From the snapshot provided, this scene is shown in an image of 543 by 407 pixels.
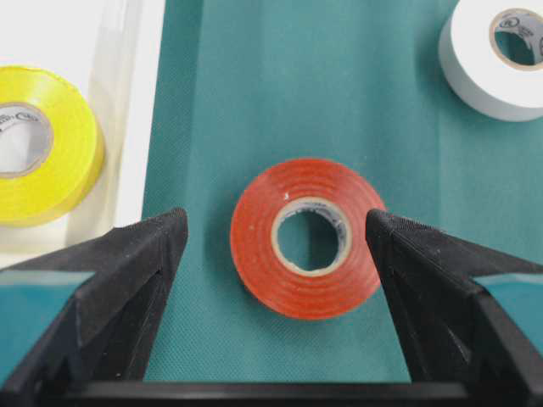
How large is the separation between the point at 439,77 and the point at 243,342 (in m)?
0.174

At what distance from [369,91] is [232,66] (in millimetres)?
74

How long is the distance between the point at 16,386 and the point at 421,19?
280 millimetres

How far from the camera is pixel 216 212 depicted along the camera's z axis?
0.263 metres

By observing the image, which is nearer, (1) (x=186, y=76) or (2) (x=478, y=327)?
(2) (x=478, y=327)

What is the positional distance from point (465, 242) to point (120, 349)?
84mm

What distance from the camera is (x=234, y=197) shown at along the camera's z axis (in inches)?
10.47

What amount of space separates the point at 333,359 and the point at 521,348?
0.179m

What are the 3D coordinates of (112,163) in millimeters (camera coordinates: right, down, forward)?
(-73, -18, 262)

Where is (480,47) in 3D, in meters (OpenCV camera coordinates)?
(0.113, -0.079, 0.277)

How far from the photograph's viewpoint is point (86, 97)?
0.272 metres

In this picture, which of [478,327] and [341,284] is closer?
[478,327]

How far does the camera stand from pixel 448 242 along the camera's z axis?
0.393ft

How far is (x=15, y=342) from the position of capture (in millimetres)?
92

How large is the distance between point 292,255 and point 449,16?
163 mm

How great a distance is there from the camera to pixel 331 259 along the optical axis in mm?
263

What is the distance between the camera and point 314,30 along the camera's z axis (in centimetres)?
29.3

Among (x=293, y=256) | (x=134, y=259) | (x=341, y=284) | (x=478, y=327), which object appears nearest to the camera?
(x=478, y=327)

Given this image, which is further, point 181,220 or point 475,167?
point 475,167

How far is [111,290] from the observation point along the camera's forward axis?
113 mm

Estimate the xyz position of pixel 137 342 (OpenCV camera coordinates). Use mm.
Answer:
(-30, 35, 131)

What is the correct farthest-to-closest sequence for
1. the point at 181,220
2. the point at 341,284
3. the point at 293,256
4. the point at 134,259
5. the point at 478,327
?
the point at 293,256 → the point at 341,284 → the point at 181,220 → the point at 134,259 → the point at 478,327

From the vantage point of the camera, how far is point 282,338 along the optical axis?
250 mm
